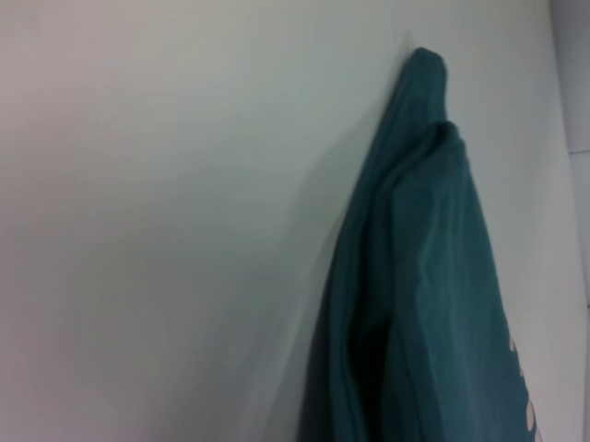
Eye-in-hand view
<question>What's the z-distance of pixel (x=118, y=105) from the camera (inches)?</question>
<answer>I'd say 4.7 inches.</answer>
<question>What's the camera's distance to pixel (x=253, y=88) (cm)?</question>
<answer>Approximately 16.4 centimeters.</answer>
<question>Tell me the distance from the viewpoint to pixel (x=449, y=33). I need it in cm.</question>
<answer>It's about 35.0 centimeters away.</answer>
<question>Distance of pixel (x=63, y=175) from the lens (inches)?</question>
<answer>Roughly 4.2 inches.</answer>
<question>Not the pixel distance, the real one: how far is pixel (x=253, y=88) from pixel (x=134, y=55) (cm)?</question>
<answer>Roughly 4.6 centimeters in a straight line.</answer>
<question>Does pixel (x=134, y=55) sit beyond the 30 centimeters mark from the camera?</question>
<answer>no</answer>
